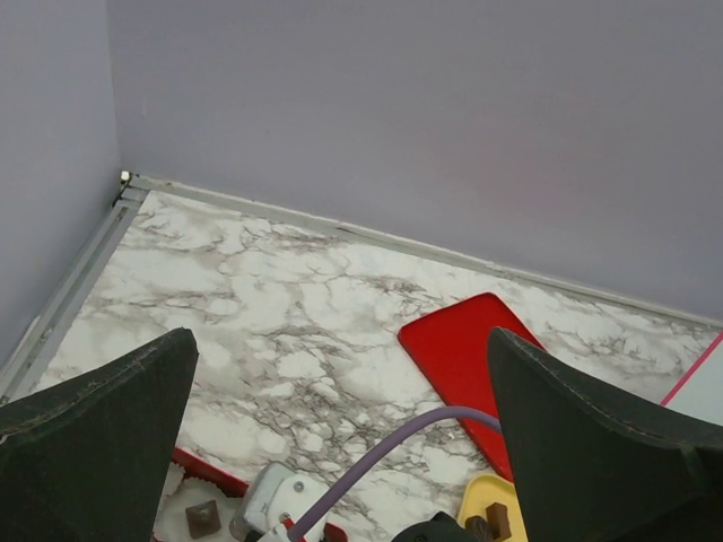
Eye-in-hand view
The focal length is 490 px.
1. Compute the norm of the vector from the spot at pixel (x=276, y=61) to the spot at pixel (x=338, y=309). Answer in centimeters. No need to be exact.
It comes to 34cm.
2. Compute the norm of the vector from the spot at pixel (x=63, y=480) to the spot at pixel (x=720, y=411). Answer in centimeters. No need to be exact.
It comes to 74cm.
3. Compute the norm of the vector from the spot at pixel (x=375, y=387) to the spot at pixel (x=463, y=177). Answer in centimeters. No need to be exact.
It comes to 34cm.
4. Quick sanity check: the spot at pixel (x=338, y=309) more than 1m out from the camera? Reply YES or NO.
NO.
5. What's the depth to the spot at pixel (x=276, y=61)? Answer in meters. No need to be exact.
I'd say 0.63m.
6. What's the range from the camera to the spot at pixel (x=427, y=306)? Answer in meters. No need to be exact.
0.73m.
